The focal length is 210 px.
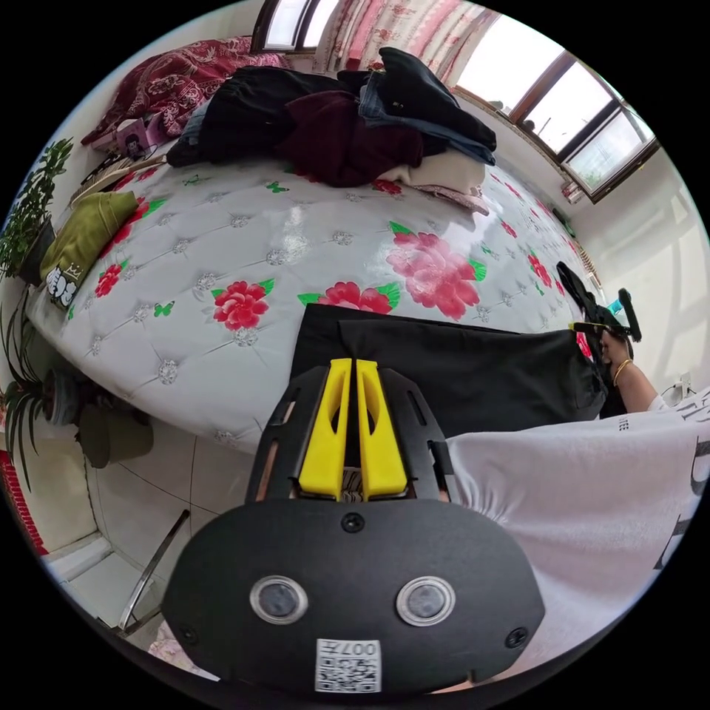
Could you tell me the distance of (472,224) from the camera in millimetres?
534

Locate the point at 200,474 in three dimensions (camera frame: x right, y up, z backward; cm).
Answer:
(-95.6, -68.8, -93.3)

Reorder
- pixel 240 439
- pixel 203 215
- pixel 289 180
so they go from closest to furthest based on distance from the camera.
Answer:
pixel 240 439
pixel 203 215
pixel 289 180

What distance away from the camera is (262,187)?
378 millimetres

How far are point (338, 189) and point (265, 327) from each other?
416mm

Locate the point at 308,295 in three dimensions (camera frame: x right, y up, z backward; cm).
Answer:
(-8.2, 11.0, -33.3)

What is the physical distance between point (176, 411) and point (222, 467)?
105.9 cm

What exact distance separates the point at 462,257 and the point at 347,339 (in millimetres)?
395

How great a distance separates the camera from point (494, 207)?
2.156 ft

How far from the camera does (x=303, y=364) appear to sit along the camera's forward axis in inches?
11.58

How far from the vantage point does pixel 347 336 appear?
1.054 feet

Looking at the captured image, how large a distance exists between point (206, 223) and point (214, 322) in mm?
260

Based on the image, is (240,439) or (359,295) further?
(359,295)

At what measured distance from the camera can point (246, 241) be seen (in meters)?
0.33

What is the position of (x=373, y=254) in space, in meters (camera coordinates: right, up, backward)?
(0.030, 0.213, -0.385)

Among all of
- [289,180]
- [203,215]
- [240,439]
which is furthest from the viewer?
[289,180]

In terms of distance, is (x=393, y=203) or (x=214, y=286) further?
(x=393, y=203)

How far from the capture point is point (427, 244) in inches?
17.12

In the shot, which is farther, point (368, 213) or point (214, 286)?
point (368, 213)

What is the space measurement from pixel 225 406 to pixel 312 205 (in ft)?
1.46

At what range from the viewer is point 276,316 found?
310 millimetres

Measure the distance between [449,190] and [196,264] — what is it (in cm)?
72.2

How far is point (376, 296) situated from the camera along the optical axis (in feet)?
1.19
